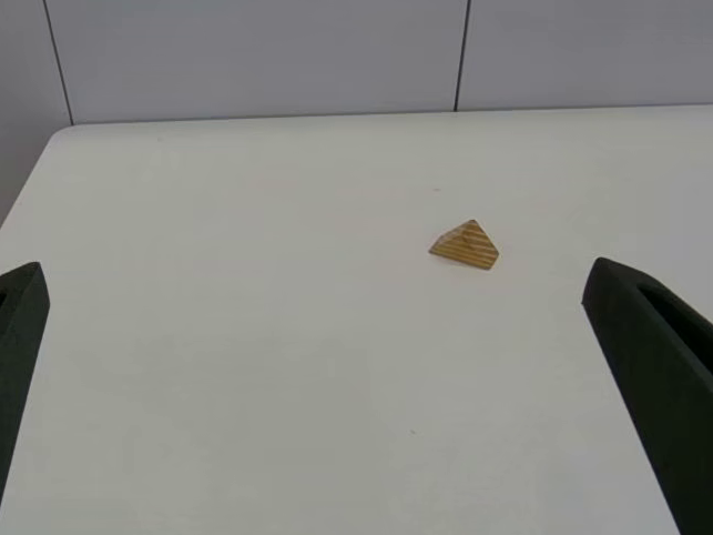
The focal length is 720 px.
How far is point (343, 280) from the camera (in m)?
0.522
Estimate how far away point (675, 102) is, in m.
0.722
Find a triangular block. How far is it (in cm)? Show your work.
Pixel: (468, 246)
Opposite edges: (445, 234), (497, 250)
Apparent span = sqrt((497 - 445)^2 + (250 - 234)^2) = 54 px
Real span ≈ 4.0 cm
Distance = focal length * real span / apparent span = 720 * 4.0 / 54 = 53.3 cm
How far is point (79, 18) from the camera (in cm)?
66.2
